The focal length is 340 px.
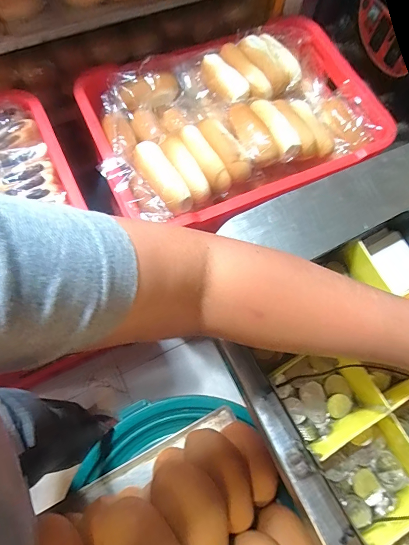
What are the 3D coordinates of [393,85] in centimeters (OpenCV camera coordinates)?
(73.5, -72.4, 132.7)

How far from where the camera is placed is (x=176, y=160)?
52.7 cm

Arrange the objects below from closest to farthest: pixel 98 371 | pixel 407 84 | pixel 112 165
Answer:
1. pixel 112 165
2. pixel 98 371
3. pixel 407 84

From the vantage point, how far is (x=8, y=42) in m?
0.59

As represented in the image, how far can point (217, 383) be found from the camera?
1153 mm

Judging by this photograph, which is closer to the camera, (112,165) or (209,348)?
(112,165)

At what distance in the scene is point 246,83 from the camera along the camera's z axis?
0.59 metres

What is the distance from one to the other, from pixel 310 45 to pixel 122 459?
0.89 metres

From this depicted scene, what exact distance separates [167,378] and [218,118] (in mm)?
858

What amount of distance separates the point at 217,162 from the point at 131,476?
0.54 meters

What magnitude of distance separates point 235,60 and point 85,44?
11.69 inches

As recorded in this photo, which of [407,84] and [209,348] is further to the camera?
[407,84]

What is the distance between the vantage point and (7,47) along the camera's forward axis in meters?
0.60

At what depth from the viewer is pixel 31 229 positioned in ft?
0.51

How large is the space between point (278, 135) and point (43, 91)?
1.640ft

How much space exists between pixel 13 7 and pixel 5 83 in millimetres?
155

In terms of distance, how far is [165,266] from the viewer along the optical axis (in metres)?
0.20

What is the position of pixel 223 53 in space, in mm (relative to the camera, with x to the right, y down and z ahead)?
(36, -408, 638)

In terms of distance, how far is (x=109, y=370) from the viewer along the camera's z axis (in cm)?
113.5

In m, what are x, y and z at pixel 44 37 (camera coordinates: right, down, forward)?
(-0.292, -0.429, 0.624)

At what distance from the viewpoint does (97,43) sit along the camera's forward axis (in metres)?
0.67

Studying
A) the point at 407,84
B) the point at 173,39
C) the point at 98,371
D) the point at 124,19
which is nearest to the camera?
the point at 124,19

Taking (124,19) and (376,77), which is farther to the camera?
(376,77)
